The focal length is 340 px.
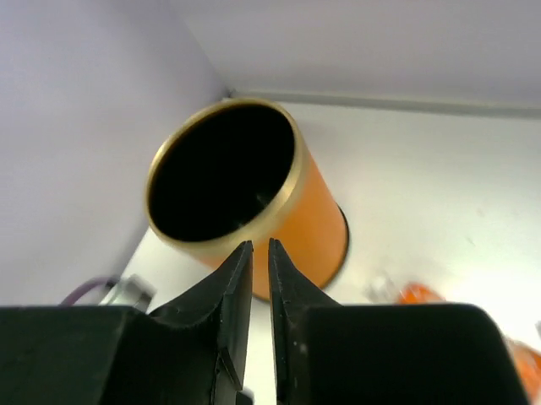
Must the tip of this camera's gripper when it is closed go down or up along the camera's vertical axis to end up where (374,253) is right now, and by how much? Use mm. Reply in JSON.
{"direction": "down", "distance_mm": 62}

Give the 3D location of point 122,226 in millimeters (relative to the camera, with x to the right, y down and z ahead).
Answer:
(-338, 49, 751)

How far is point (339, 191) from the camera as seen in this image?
63.9 centimetres

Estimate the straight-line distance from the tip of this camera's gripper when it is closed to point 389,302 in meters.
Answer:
0.43

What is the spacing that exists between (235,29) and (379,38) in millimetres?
299

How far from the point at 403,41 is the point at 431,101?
5.60 inches

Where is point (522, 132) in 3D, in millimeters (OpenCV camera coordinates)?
(422, -122, 555)

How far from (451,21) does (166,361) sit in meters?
0.62

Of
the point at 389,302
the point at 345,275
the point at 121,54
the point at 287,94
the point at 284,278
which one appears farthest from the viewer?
the point at 287,94

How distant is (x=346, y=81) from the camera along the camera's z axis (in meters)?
0.70

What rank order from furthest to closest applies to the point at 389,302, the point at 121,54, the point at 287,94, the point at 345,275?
the point at 287,94 → the point at 121,54 → the point at 345,275 → the point at 389,302

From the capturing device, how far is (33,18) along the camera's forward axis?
21.21 inches

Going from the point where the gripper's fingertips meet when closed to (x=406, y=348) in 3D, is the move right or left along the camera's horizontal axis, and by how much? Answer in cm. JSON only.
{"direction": "right", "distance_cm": 1.8}

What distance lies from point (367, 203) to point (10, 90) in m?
0.62

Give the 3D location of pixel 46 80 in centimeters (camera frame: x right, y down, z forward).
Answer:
(-39.0, -21.5, 57.0)

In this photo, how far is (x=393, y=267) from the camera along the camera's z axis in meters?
0.53

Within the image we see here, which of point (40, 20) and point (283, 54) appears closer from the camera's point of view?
point (40, 20)

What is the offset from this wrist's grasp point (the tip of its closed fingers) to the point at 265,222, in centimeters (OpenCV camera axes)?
(-0.1, -0.1, 20.6)

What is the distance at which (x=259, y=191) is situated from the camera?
59.0 centimetres

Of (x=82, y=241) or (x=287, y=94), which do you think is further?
(x=287, y=94)

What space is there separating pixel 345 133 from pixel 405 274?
0.32 meters

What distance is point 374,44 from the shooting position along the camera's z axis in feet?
1.95

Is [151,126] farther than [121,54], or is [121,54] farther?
[151,126]

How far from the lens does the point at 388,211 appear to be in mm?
583

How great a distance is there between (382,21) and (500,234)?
0.39 metres

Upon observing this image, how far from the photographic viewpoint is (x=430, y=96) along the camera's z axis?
0.64 meters

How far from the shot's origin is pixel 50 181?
60.7cm
